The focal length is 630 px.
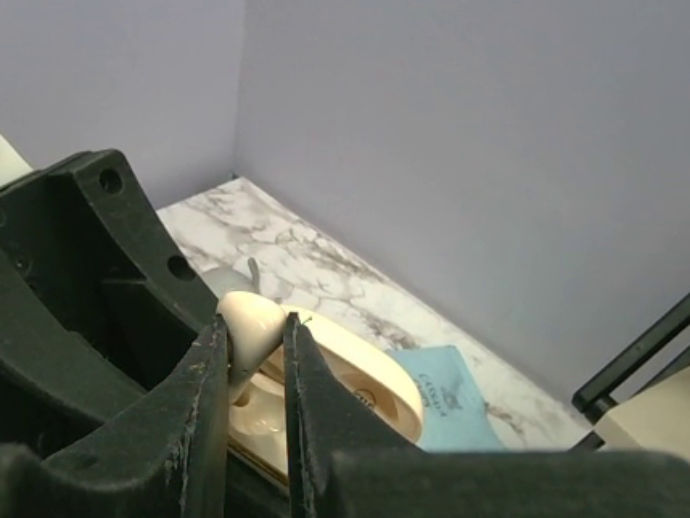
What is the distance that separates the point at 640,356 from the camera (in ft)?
1.65

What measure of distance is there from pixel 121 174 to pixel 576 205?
0.61m

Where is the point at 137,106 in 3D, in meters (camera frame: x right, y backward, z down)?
(-0.287, -0.849, -0.210)

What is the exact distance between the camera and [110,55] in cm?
77.1

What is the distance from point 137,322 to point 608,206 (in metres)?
0.60

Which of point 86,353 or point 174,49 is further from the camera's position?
point 174,49

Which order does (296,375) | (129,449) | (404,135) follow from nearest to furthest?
(129,449)
(296,375)
(404,135)

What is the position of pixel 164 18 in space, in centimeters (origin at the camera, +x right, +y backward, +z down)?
(-23.7, -80.7, -31.6)

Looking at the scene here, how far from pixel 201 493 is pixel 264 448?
6.8 centimetres

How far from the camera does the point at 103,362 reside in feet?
0.51

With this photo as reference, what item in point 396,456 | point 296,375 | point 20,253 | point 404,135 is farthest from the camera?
point 404,135

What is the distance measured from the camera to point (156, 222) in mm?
187

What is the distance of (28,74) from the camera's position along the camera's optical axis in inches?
27.56

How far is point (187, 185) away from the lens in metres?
1.01

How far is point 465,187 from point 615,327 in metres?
0.23

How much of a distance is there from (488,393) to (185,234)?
1.529ft

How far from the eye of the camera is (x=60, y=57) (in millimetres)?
722

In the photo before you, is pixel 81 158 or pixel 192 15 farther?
pixel 192 15

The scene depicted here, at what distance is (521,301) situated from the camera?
79.5 cm

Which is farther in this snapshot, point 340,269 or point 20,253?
point 340,269

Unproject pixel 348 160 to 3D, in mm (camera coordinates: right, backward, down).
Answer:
(3, -891, -139)

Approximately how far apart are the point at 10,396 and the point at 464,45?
665 mm

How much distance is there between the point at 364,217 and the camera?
2.998 ft
